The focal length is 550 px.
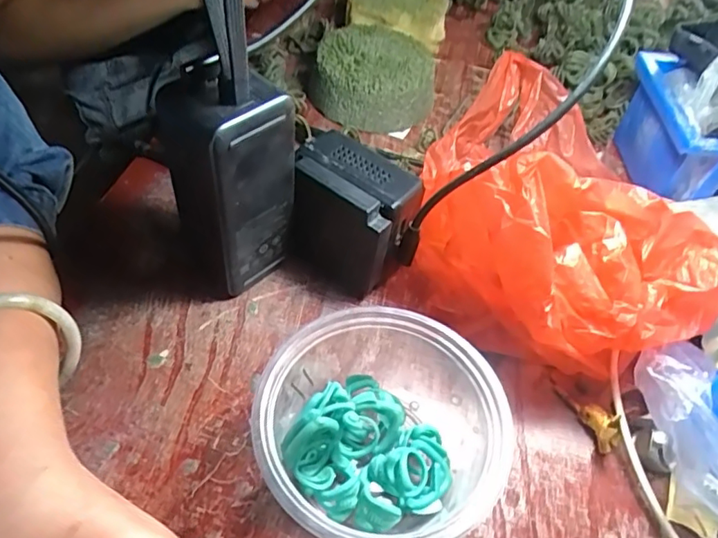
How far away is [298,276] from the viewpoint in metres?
0.367

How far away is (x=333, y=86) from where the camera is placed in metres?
0.457

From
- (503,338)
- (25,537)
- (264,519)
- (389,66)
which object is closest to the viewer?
(25,537)

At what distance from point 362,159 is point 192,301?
139 mm

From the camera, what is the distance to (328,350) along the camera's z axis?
0.334 meters

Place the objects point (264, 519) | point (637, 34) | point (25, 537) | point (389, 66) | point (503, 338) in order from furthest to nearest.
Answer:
point (637, 34) → point (389, 66) → point (503, 338) → point (264, 519) → point (25, 537)

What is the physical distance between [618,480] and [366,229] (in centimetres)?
19.7

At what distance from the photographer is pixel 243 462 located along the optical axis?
29.1cm

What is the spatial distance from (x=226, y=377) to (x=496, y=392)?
15.3 centimetres

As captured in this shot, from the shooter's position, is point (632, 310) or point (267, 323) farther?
point (267, 323)

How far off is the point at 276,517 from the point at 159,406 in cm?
8.9

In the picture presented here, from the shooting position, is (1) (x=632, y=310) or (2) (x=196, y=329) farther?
(2) (x=196, y=329)

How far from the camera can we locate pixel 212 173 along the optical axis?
273 mm

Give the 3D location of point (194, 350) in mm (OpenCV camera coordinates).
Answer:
(-98, 49, 329)

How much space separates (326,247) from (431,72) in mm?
212

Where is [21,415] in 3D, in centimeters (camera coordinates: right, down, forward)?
(-13.0, 5.6, 21.3)

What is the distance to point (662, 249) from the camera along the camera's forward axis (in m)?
0.318

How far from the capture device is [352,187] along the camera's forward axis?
321mm

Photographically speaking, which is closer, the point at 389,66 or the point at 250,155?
the point at 250,155

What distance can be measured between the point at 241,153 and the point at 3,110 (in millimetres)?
152

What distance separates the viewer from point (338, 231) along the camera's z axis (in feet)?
1.083

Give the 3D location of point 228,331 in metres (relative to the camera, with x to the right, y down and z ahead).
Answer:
(-0.080, 0.038, 0.340)

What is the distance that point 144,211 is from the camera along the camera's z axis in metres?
0.395
